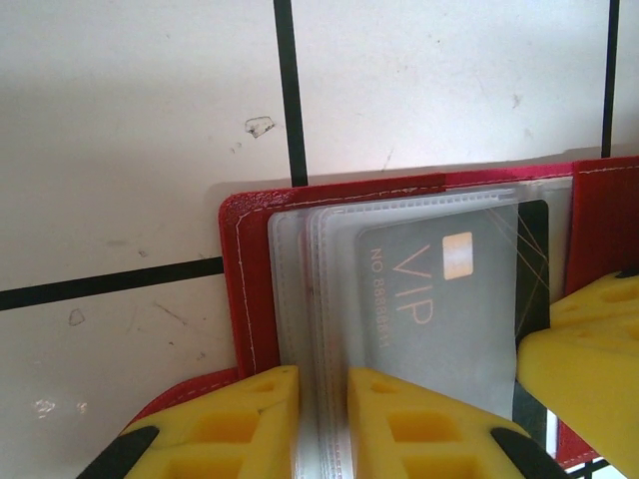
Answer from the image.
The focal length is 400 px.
**Question:** Find the gripper displacement, left-right and up-down in the camera view, that aligns it with the card holder at pixel (245, 289). (in millimetres)
**Answer:** To aim the arm at the card holder at pixel (245, 289), jog it 18 mm to the left and 23 mm up.

**Question:** How much does the wrist need to advance for the fingertips to be even with the card holder at pixel (245, 289), in millimetres?
**Answer:** The forward offset of the card holder at pixel (245, 289) from the gripper's fingertips along the tool axis is 5 mm.

**Question:** Can you tell me the distance from the gripper's fingers to the dark grey credit card at pixel (449, 300), in millimetres?
**Answer:** Measured at the fingertips, my distance to the dark grey credit card at pixel (449, 300) is 38 mm.

